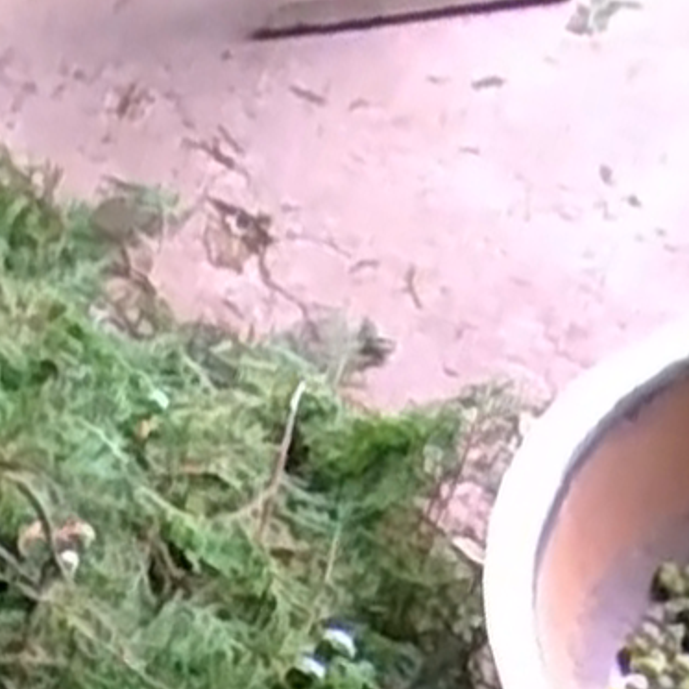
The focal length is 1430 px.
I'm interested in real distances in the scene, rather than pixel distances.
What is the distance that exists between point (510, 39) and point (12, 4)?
0.518 m

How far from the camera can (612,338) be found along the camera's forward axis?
1.065 m

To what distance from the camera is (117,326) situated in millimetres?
1028

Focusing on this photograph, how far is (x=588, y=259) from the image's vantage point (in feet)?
3.672

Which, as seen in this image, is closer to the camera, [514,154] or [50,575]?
[50,575]

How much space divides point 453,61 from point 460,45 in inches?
1.15

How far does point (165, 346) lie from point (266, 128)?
34.5cm

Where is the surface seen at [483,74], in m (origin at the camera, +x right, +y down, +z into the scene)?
(0.128, -0.249, 1.323)

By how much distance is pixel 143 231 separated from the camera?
1.170 m

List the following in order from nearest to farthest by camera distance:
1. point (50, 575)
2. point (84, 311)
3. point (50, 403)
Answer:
1. point (50, 575)
2. point (50, 403)
3. point (84, 311)

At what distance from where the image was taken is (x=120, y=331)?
102.5cm

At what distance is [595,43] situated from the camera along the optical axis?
1331mm

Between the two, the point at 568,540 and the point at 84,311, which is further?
the point at 84,311

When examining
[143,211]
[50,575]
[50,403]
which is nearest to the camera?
[50,575]

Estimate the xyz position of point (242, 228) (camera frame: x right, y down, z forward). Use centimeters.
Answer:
(-8.4, -9.7, 118.8)

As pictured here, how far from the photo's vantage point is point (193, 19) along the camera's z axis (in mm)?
1422

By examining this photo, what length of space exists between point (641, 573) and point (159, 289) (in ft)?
1.503

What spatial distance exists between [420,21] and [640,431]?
2.185ft

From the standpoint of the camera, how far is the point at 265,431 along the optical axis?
922mm

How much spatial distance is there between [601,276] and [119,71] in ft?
1.755

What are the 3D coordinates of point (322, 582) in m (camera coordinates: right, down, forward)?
(-0.013, 0.139, 0.830)

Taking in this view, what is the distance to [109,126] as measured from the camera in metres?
1.314
